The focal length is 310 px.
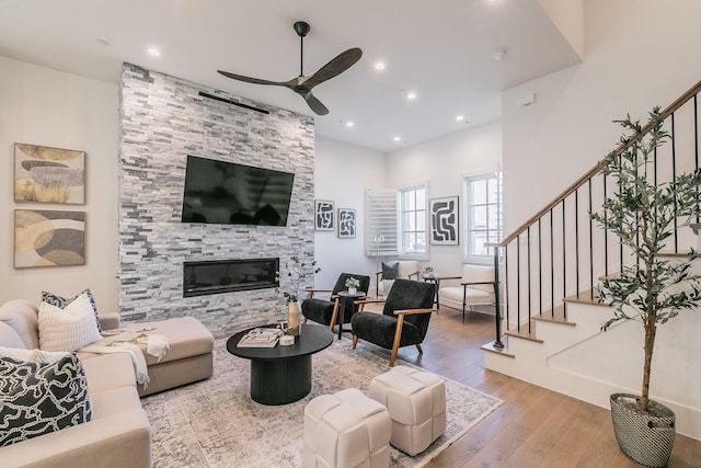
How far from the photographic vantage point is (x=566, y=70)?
386 cm

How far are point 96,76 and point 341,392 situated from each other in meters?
4.91

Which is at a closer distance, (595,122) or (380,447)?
(380,447)

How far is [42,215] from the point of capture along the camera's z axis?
12.3 feet

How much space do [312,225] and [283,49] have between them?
2.81m

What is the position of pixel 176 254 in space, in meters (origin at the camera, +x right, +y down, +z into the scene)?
(-2.31, 0.28, 4.17)

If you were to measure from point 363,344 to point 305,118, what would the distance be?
385cm

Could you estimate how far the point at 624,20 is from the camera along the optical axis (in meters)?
3.47

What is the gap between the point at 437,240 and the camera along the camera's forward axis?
22.0 ft

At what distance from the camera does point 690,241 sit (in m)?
2.89

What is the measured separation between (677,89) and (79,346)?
6.05m

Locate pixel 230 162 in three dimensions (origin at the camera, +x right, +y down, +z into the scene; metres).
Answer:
(-1.76, -1.04, 4.59)

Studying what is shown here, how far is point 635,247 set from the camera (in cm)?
209

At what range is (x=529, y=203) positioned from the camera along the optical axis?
4242 millimetres

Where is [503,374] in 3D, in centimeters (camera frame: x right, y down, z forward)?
(157, 144, 321)

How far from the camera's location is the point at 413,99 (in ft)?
15.8

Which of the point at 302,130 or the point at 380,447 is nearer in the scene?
the point at 380,447

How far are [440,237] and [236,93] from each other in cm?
465

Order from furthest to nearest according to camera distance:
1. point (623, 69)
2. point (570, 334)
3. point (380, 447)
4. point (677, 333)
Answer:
1. point (623, 69)
2. point (570, 334)
3. point (677, 333)
4. point (380, 447)

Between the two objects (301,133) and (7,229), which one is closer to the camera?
(7,229)

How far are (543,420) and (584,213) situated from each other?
247cm

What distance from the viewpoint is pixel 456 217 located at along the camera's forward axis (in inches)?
250

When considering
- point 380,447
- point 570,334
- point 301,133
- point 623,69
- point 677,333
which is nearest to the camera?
point 380,447
